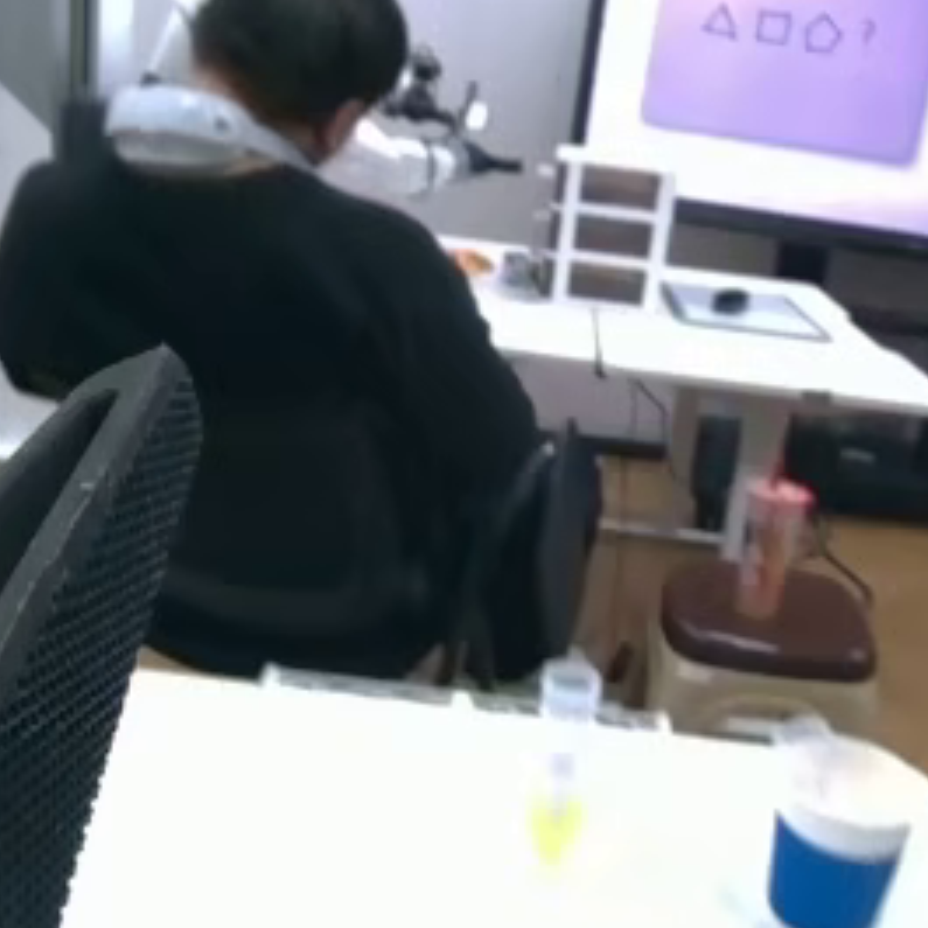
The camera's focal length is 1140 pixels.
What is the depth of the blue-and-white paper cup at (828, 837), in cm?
56.6
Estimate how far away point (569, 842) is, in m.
0.613
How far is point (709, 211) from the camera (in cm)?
306.4
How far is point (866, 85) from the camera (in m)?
2.978
